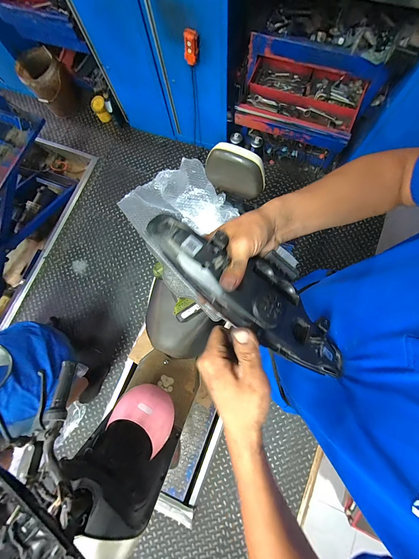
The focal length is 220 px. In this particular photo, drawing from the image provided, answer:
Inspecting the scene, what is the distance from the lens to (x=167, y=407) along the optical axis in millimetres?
823

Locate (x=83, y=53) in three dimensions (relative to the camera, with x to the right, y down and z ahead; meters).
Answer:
(-0.836, -1.504, 1.495)

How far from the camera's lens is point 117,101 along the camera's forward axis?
5.136 feet

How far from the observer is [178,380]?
1.129 meters

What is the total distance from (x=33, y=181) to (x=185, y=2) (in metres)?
1.618

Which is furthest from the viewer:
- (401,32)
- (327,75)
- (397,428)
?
(327,75)

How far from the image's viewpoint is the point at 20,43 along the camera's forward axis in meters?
1.456

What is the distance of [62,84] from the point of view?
5.297 feet

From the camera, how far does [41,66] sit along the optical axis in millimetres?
1525

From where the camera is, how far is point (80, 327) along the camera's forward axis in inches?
61.22

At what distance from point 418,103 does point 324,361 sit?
5.147 ft

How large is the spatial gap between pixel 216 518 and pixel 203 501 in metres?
0.112

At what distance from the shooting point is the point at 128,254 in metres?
1.665

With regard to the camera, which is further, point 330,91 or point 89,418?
point 89,418

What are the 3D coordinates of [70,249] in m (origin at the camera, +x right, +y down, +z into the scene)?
(-1.027, -0.220, 1.664)

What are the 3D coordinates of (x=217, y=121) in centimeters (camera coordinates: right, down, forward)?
(5.2, -107.1, 152.4)

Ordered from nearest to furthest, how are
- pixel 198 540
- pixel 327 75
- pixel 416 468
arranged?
1. pixel 416 468
2. pixel 327 75
3. pixel 198 540

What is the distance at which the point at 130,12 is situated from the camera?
3.325 ft

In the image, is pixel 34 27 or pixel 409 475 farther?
pixel 34 27

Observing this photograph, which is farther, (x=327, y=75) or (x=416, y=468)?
(x=327, y=75)

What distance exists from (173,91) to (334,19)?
0.832m

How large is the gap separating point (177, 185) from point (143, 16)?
2.975 ft

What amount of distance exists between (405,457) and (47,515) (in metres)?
0.617
